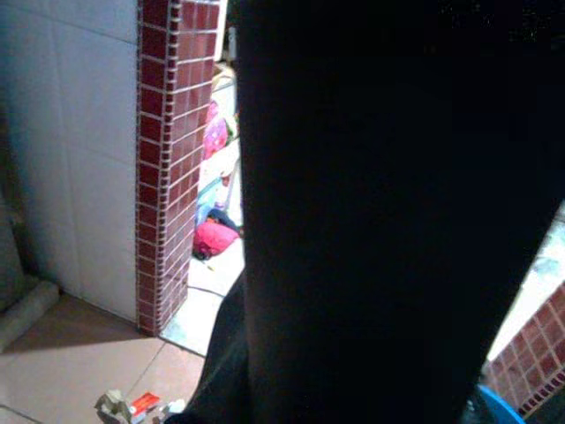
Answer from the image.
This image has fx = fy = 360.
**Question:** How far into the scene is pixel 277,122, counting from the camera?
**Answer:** 54 mm.

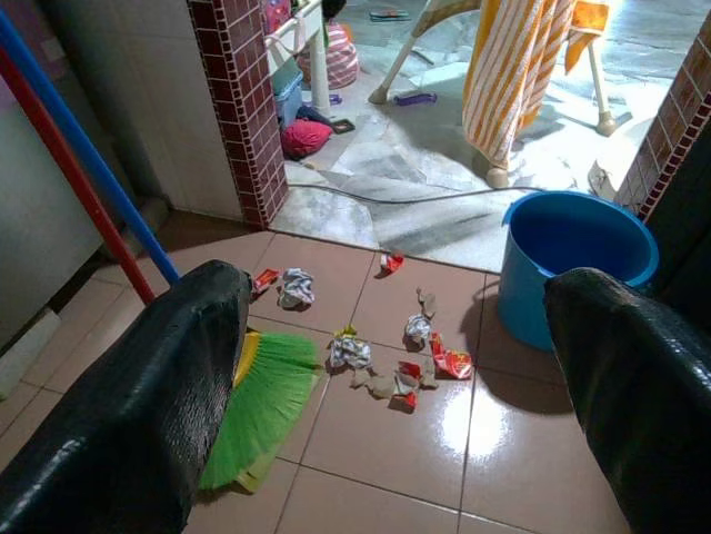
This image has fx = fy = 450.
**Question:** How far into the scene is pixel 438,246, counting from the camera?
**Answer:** 1231 mm.

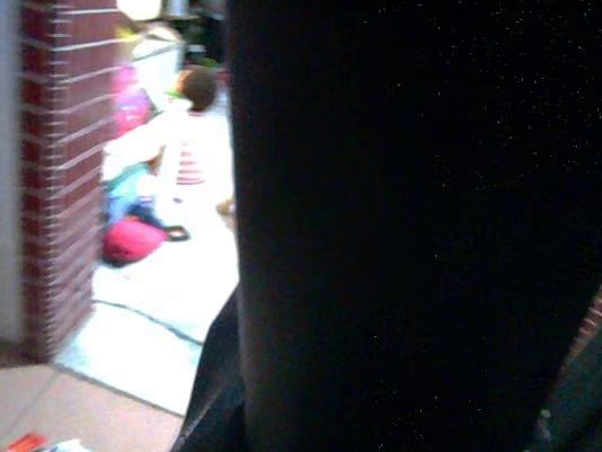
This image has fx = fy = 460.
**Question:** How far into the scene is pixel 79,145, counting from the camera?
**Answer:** 785 mm.

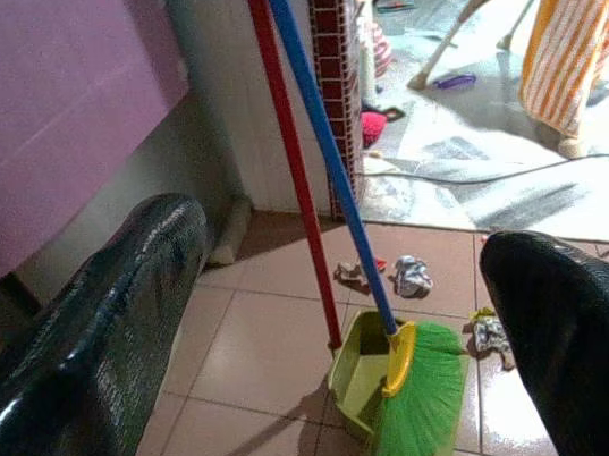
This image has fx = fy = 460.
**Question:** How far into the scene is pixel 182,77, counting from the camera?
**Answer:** 984 mm.

